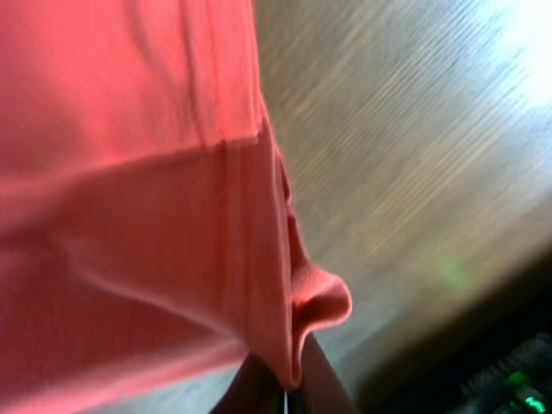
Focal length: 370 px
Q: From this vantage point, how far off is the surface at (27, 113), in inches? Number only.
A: 4.2
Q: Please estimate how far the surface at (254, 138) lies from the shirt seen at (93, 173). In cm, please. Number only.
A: 5.2
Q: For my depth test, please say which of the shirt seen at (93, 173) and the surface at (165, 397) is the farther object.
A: surface at (165, 397)
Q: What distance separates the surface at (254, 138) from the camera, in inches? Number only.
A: 4.5
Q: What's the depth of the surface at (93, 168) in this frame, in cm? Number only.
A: 11.8
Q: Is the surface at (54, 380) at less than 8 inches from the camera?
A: yep
